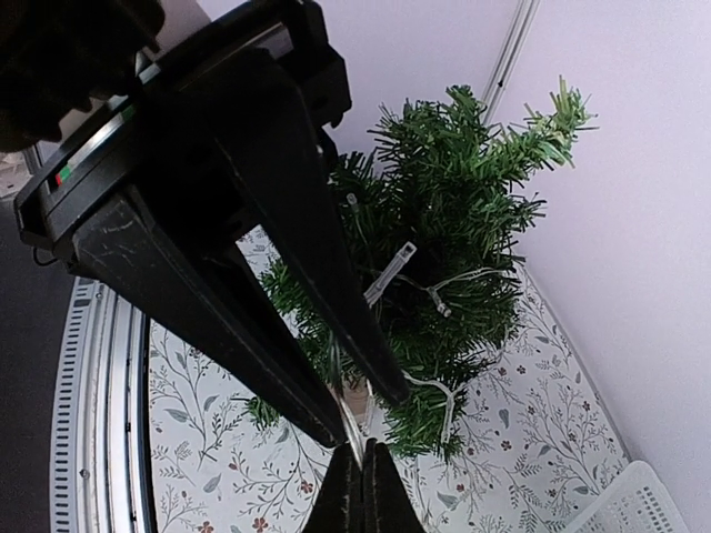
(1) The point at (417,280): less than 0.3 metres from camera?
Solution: yes
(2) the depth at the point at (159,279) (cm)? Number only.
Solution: 7.2
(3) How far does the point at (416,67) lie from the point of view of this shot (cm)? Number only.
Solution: 72.0
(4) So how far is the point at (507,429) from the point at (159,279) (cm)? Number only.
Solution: 55.4
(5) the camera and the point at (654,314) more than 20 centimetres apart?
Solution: yes
